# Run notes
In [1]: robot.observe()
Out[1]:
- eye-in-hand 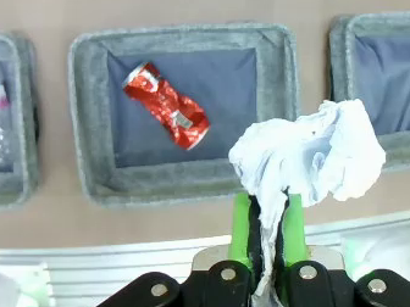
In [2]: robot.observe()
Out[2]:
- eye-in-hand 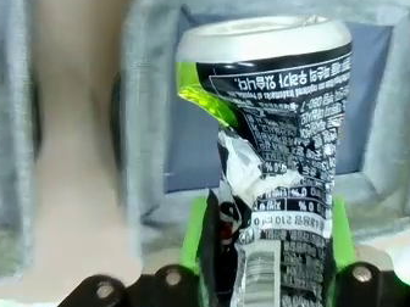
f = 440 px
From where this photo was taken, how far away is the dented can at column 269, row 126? Roughly 12.1 cm.
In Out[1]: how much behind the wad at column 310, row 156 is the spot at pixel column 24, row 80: Roughly 38.8 cm.
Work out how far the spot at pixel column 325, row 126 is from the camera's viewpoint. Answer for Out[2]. Roughly 12.2 cm.
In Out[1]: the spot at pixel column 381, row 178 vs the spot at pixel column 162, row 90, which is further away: The spot at pixel column 381, row 178.
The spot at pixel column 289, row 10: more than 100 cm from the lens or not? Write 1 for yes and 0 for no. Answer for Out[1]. 0
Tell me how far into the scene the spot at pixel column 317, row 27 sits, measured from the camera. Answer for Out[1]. Roughly 61.5 cm.
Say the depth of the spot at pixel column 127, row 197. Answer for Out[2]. Roughly 29.5 cm.
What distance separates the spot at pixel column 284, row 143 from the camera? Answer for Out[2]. Roughly 12.2 cm.
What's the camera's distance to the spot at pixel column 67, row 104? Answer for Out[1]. Roughly 60.2 cm.
